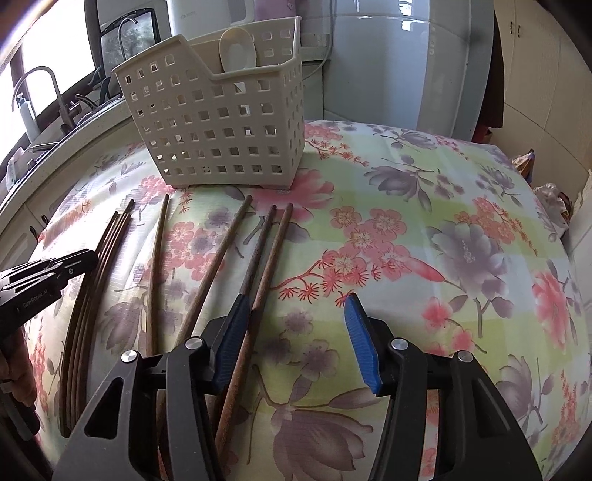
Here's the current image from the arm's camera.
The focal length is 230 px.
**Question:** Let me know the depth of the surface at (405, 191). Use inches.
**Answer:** 7.4 inches

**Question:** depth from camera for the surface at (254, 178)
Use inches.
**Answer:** 7.5 inches

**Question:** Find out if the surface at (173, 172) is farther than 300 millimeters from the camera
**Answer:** No

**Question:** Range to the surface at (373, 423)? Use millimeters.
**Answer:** 87 millimeters

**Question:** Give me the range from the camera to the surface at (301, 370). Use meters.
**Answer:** 0.109 meters

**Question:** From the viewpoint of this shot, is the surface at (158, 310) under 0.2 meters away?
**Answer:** Yes

